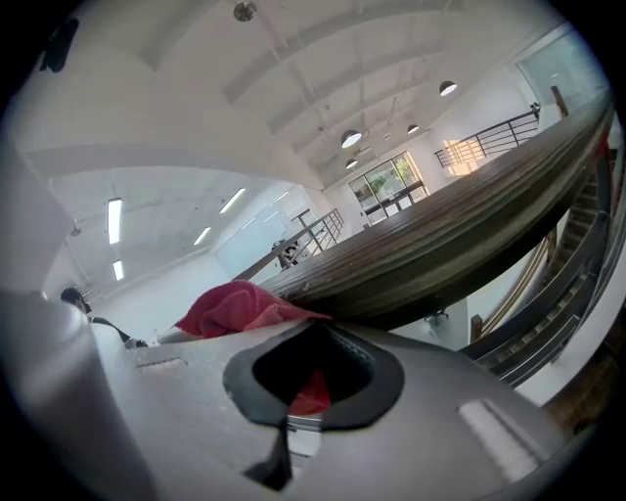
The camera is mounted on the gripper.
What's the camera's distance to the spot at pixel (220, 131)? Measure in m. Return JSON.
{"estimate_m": 1.363}

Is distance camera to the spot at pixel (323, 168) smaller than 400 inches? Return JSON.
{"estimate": true}

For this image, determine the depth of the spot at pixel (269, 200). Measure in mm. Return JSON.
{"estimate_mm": 4801}

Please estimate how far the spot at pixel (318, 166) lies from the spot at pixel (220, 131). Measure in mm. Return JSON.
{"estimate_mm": 5863}

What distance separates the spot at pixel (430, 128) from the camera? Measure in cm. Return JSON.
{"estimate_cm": 466.0}

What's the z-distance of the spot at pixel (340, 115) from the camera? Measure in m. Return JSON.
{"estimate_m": 3.705}

